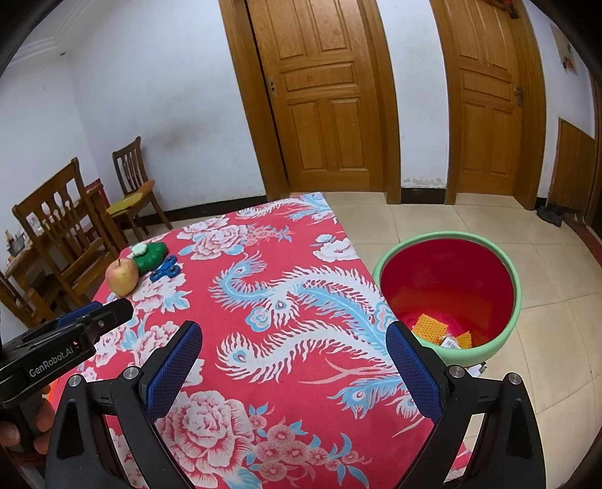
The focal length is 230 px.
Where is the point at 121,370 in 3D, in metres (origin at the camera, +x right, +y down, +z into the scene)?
(-0.244, 0.159, 0.231)

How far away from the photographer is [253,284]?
0.324 metres

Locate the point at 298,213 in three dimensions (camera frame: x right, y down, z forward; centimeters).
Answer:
(0.7, -8.9, 46.4)

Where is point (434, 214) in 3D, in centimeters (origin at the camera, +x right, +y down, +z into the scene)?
(92.1, -28.3, 133.0)

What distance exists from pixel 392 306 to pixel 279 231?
276 millimetres

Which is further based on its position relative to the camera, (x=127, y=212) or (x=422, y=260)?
(x=127, y=212)

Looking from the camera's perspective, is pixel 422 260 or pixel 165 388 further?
pixel 422 260

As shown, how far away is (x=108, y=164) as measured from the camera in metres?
1.723

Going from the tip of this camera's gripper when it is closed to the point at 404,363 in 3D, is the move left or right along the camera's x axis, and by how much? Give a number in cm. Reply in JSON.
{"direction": "right", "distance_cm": 4.6}

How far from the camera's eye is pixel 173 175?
1.729 meters

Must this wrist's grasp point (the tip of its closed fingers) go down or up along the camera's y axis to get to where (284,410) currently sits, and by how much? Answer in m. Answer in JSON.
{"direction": "down", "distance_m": 0.103}

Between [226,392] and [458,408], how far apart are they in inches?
8.48

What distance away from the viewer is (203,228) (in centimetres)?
50.5

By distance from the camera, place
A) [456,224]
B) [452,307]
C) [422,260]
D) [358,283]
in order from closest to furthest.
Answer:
1. [358,283]
2. [422,260]
3. [452,307]
4. [456,224]

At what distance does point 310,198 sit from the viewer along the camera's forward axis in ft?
1.689

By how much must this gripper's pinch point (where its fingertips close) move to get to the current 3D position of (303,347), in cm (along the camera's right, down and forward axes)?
(0.7, 5.7, 10.1)

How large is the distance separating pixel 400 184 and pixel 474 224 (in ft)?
1.911

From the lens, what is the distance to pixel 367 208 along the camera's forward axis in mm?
1529

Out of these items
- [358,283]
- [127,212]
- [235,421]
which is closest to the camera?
[235,421]

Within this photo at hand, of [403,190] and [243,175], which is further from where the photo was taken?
[243,175]

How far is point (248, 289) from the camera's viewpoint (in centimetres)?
31.9

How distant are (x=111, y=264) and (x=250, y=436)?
0.386 metres

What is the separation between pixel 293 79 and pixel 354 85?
438mm

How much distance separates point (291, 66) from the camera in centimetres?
125.6

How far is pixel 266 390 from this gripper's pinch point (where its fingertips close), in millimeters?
119

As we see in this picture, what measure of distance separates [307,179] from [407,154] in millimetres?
834

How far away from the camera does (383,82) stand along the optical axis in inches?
39.95
